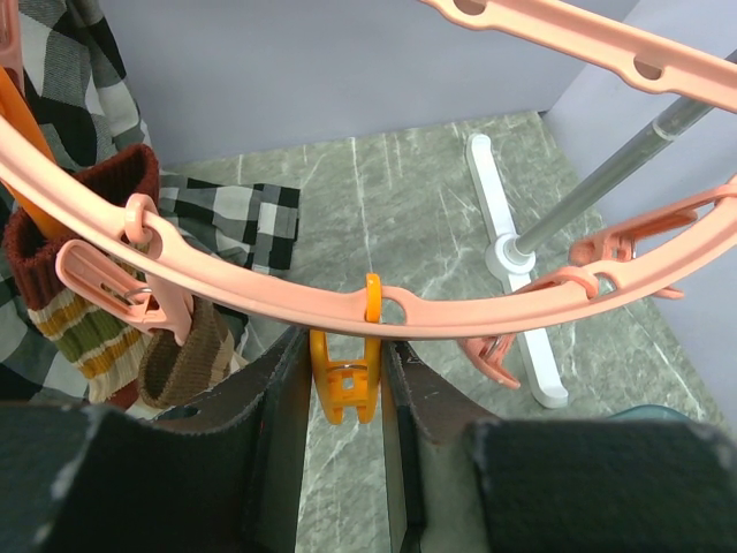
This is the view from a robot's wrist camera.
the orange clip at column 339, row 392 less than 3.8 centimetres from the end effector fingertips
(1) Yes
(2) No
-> (1)
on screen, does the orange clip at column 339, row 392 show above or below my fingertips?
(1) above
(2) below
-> (2)
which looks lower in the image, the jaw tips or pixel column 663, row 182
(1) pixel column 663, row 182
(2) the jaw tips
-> (2)
